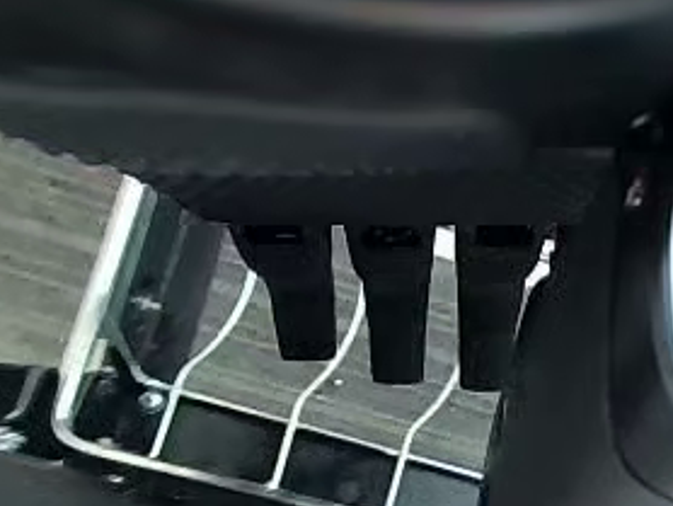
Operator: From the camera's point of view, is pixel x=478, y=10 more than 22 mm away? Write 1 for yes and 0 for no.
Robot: 1
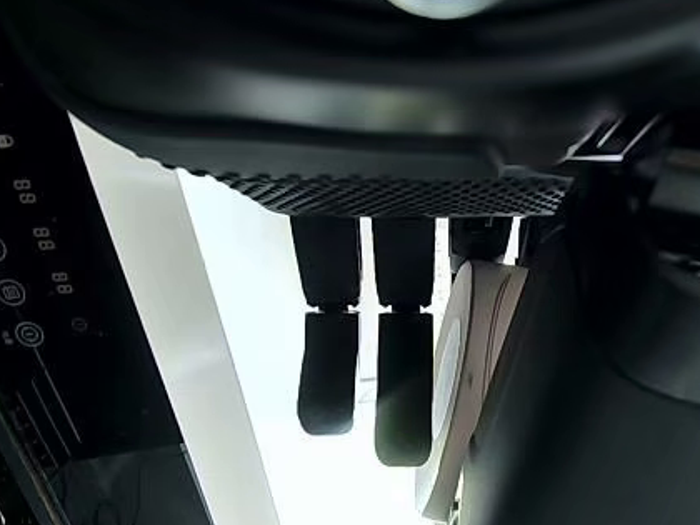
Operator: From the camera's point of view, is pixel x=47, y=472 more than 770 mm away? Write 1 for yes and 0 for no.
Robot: 0
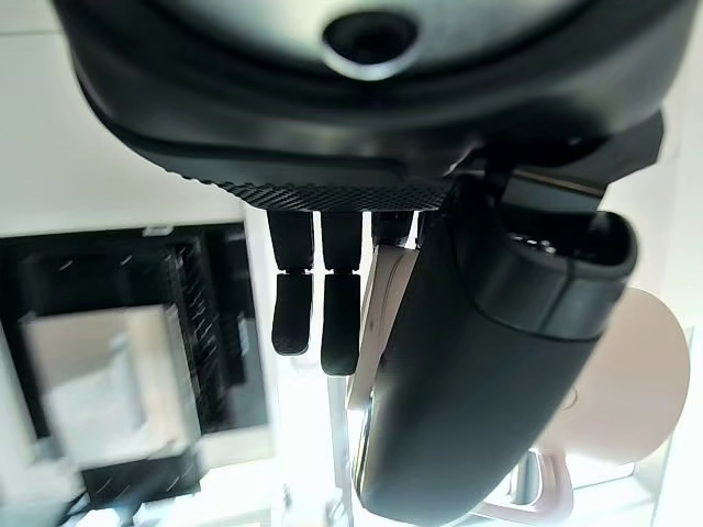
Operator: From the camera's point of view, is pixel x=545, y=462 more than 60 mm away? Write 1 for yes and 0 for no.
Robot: 1
